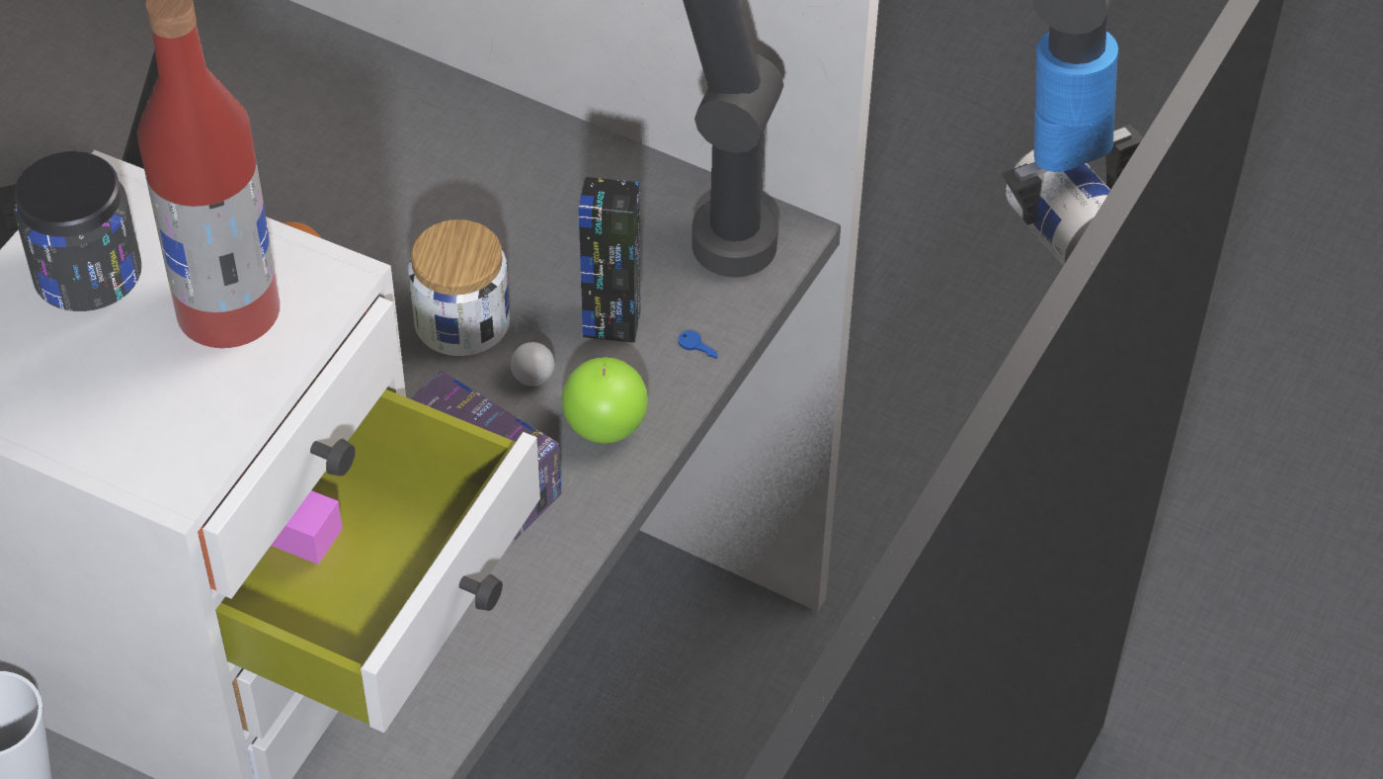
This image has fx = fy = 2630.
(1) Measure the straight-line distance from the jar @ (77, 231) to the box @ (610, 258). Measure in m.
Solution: From the jar @ (77, 231) to the box @ (610, 258) it is 0.60 m.
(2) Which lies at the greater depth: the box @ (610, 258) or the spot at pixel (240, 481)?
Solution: Of the box @ (610, 258) and the spot at pixel (240, 481), the one with the larger depth is the box @ (610, 258).
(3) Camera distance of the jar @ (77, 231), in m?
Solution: Seen from the camera, the jar @ (77, 231) lies at a depth of 1.86 m.
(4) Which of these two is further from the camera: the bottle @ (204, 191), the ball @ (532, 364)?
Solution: As for the bottle @ (204, 191) and the ball @ (532, 364), the farther away is the ball.
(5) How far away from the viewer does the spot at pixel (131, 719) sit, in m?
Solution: The spot at pixel (131, 719) appears at a camera distance of 2.06 m.
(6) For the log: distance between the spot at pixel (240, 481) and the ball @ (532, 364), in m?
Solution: The Euclidean distance from the spot at pixel (240, 481) to the ball @ (532, 364) measures 0.55 m.
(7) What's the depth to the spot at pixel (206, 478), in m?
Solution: From the look of it, the spot at pixel (206, 478) is 1.83 m from the camera.
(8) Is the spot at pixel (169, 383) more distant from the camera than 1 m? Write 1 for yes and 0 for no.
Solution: 1
